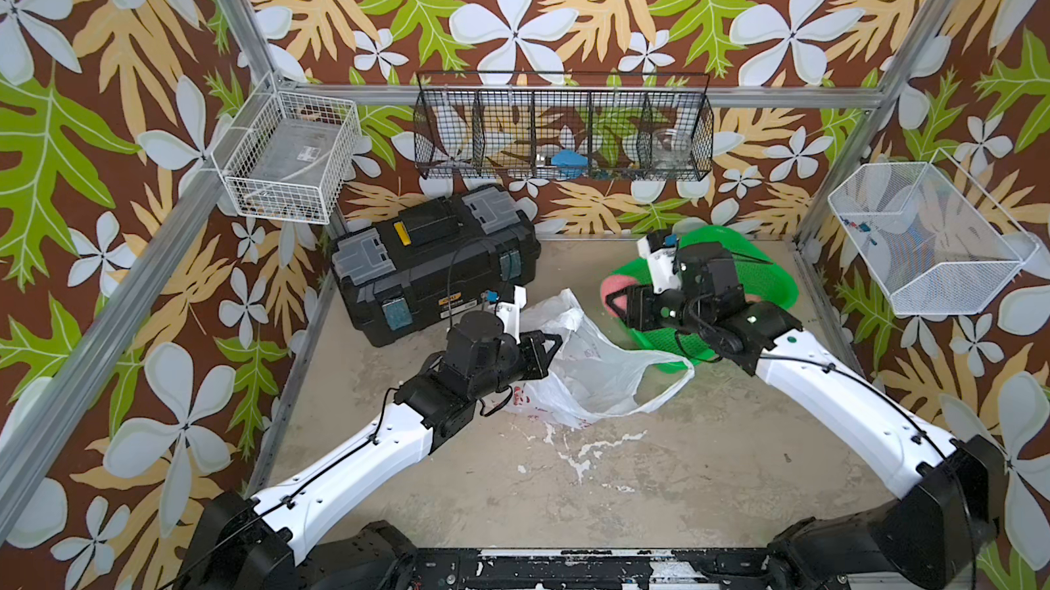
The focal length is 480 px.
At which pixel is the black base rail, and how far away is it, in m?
(737, 577), 0.757 m
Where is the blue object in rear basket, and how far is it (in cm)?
(570, 163), 96.1 cm
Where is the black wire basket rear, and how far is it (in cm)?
(491, 125), 99.9 cm
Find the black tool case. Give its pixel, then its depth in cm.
(397, 278), 92.0 cm
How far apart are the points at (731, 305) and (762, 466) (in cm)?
43.1
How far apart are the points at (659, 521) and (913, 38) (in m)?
0.96
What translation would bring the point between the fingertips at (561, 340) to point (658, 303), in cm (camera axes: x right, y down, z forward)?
13.7, -6.3, -8.4
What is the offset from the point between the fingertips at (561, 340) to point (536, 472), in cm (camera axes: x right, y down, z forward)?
-4.3, 24.7, 8.8
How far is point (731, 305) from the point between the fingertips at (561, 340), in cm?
27.6
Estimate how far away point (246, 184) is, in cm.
75.8
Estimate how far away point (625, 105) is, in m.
0.95
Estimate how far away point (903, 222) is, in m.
0.91
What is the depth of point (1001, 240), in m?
0.70
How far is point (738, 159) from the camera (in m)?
1.09
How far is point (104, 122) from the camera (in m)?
0.59
